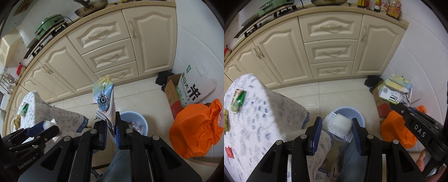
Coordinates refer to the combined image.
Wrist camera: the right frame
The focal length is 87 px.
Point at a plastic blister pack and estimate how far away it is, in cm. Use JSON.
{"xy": [341, 126], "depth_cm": 12.1}
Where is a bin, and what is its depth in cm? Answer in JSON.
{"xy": [347, 112], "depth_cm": 65.4}
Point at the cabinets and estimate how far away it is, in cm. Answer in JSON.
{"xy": [330, 51], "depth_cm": 61.5}
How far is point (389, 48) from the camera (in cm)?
57.9
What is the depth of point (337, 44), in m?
0.557
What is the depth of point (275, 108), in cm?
13.5
